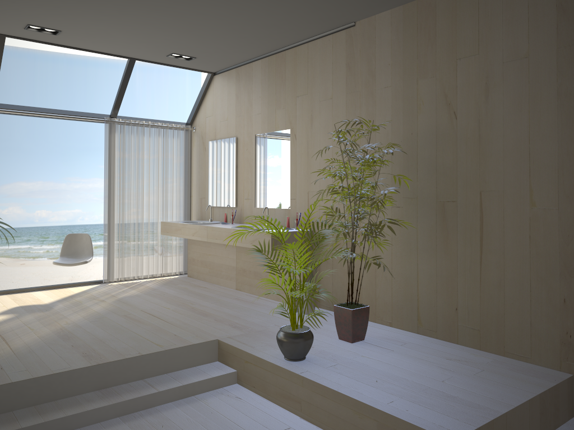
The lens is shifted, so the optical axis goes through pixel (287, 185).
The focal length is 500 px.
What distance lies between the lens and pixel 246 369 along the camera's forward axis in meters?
3.58

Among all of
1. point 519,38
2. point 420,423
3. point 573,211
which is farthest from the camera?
point 519,38

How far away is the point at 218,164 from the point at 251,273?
158 centimetres

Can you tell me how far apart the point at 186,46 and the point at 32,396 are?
3707 mm

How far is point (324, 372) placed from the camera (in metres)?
3.18

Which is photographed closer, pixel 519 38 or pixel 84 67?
pixel 519 38

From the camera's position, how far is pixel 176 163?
6.82 m

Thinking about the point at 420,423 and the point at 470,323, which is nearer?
the point at 420,423

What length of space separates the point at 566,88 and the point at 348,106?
1.94m

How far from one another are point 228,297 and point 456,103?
3.18 meters

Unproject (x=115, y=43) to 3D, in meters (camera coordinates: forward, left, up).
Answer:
(5.34, 1.85, 1.52)

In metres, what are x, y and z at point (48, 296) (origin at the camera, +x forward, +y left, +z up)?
(5.49, 2.64, -1.23)

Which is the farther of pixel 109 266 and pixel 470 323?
pixel 109 266

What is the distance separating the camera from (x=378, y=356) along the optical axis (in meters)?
3.49

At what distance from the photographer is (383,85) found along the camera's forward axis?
438 centimetres

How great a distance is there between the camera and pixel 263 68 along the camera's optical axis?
5766mm

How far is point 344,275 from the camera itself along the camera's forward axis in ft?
15.4

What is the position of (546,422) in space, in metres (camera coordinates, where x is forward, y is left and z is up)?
(2.89, -1.51, -1.38)

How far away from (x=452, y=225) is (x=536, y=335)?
94cm

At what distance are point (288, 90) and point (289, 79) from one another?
0.12 m

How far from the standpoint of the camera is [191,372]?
3.65m

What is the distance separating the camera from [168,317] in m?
4.58

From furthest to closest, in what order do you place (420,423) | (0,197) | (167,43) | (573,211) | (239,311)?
1. (0,197)
2. (167,43)
3. (239,311)
4. (573,211)
5. (420,423)
